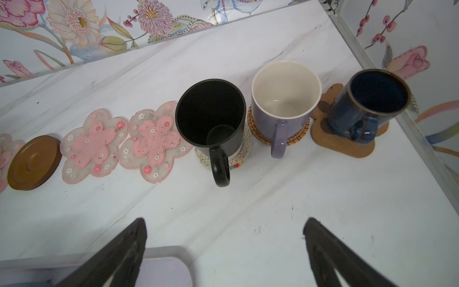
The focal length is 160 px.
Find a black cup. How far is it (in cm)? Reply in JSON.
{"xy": [211, 107], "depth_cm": 24.6}
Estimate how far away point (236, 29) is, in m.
0.402
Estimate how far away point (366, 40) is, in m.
0.366
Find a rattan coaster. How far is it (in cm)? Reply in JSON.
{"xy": [259, 136], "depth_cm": 28.2}
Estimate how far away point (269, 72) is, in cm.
23.1
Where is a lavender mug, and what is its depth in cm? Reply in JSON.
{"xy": [286, 84], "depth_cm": 25.1}
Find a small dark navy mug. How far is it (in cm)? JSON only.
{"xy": [375, 96], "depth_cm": 21.9}
